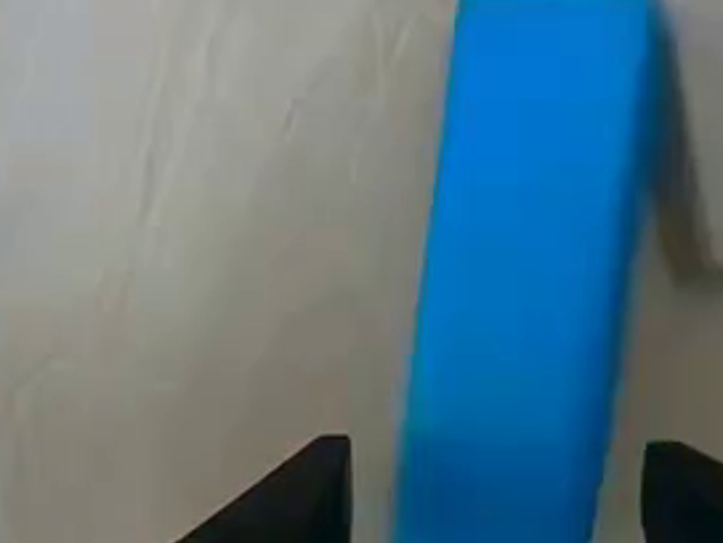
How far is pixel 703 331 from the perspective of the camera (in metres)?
0.13

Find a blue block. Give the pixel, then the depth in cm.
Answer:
(524, 294), 9.7 cm

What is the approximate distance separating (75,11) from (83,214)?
2.7cm

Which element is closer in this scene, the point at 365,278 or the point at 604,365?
the point at 604,365

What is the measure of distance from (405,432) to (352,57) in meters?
0.05

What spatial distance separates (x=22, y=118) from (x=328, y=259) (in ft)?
0.15

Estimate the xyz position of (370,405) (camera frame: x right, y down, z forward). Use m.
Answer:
(0.001, 0.019, 0.124)

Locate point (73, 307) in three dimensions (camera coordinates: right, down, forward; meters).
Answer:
(-0.039, 0.005, 0.120)

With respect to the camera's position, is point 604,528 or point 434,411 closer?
point 434,411

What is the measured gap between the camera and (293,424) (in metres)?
0.12

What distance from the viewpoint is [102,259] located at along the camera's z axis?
0.393 feet

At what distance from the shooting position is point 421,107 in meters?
0.12

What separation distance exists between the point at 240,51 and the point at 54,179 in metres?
0.03

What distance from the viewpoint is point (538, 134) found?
0.10m

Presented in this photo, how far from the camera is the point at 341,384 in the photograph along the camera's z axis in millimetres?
123

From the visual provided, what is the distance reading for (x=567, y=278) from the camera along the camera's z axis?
96 mm

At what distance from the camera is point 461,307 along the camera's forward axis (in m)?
0.10

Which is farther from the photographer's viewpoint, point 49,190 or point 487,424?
point 49,190
